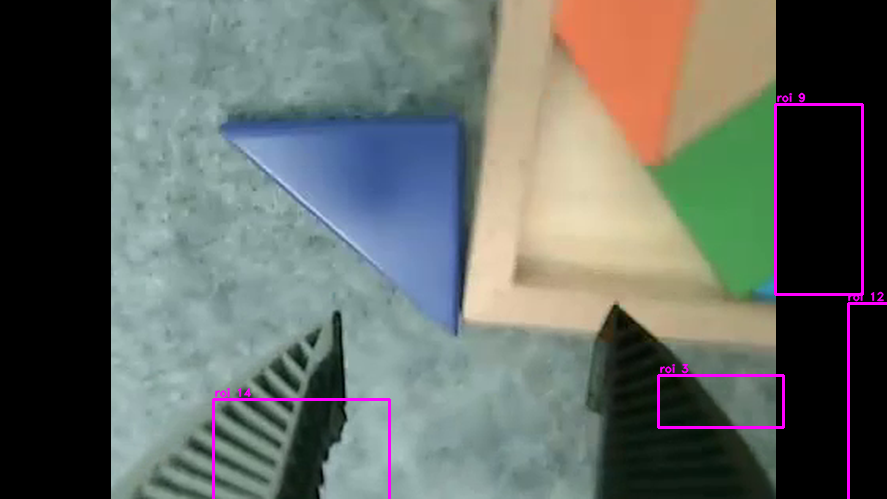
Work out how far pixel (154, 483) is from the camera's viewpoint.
I'd say 8.6 cm.
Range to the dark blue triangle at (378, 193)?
That's 15.1 cm.
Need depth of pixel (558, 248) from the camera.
It's roughly 15.9 cm from the lens.
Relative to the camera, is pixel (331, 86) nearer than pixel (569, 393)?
Yes
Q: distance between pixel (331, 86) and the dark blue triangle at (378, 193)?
About 2.4 cm apart.
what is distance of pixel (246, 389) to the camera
The camera is 10.2 cm from pixel (246, 389).
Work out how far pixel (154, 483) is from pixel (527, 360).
Around 10.0 cm.
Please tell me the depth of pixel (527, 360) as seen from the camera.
About 16.9 cm.
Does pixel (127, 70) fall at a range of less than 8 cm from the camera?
No
